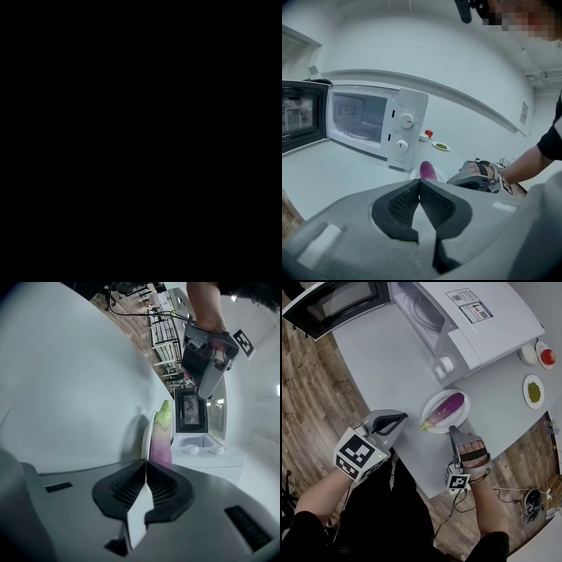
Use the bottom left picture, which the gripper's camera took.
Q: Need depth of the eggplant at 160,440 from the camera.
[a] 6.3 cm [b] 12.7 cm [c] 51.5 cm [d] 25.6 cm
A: b
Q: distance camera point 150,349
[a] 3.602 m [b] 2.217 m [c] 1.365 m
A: b
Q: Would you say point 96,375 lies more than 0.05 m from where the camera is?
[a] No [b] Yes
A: b
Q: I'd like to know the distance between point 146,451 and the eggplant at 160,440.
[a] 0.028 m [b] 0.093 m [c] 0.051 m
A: a
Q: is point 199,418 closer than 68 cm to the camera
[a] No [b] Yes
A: b
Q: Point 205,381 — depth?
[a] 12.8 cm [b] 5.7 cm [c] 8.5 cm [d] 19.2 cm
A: a
